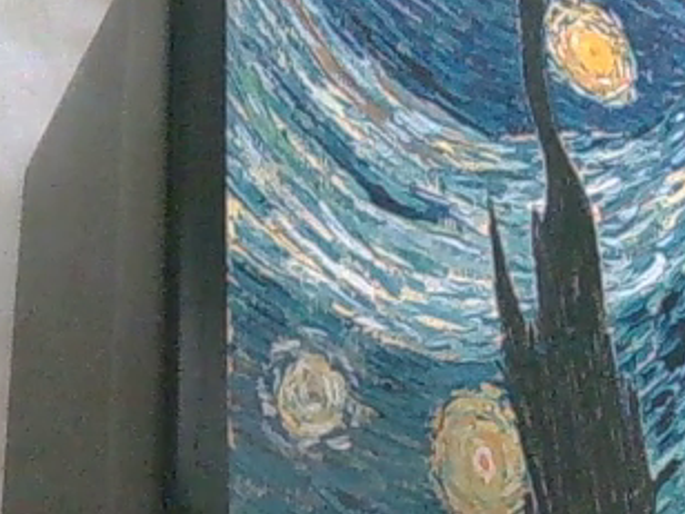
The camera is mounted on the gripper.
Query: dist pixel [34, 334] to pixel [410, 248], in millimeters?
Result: 64
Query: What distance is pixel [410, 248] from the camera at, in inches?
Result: 3.6
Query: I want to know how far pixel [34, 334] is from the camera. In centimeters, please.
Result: 12.7
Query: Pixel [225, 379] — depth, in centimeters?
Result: 7.5
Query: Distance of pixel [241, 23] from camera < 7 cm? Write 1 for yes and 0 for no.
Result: 0
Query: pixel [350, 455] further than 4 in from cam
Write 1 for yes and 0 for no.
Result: 0
